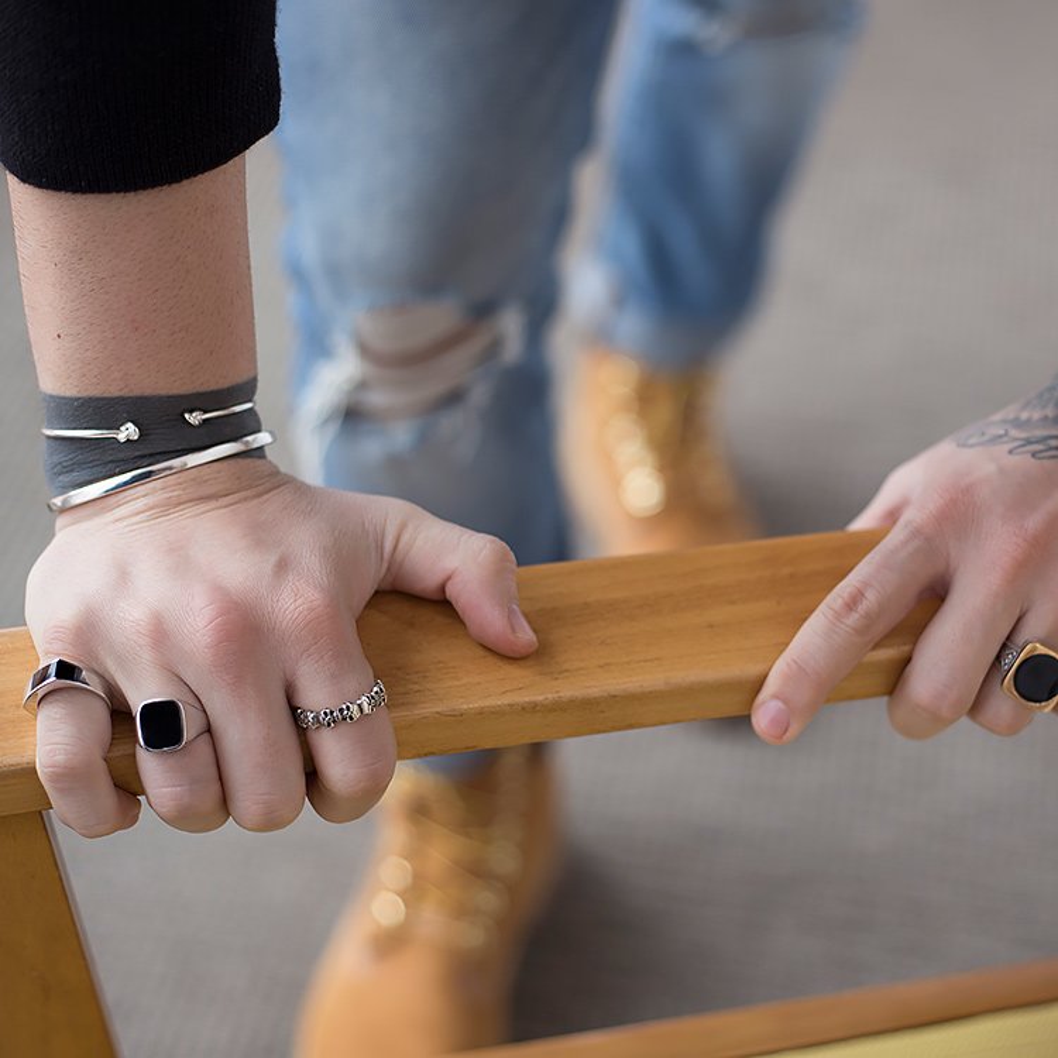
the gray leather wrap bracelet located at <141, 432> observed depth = 605 mm
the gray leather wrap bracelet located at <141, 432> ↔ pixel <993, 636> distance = 247 mm
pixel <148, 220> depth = 581 mm
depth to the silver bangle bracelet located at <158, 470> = 600 mm
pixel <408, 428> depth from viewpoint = 901 mm
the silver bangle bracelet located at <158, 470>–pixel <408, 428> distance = 306 mm
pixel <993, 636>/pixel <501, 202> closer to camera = Pixel <993, 636>
